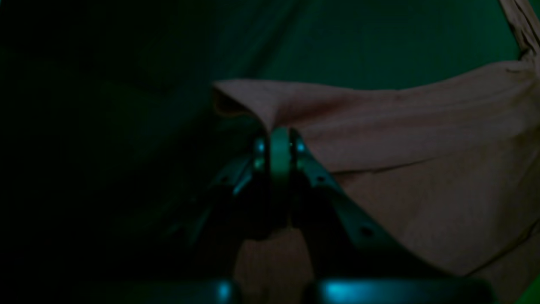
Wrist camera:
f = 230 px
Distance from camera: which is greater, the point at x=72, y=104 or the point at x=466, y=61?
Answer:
point at x=466, y=61
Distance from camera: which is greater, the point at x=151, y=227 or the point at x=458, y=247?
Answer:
point at x=458, y=247
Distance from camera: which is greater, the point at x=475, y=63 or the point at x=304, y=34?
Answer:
point at x=475, y=63
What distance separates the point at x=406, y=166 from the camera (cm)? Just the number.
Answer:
25
